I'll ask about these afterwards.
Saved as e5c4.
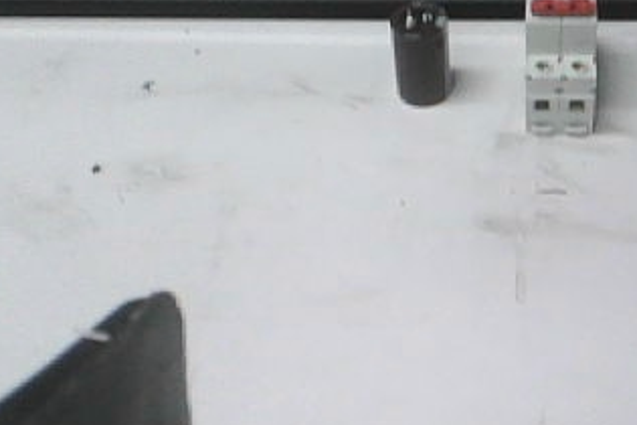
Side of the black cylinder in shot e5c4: right.
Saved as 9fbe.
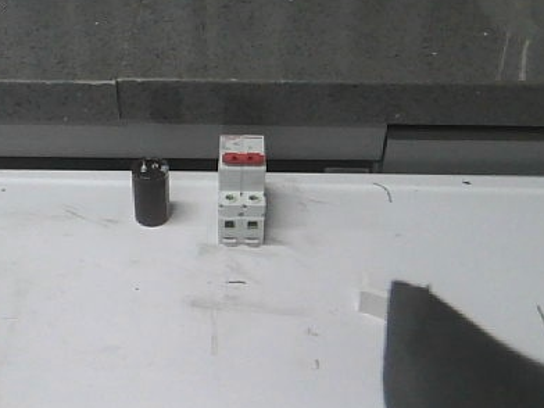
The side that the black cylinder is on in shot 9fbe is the left.
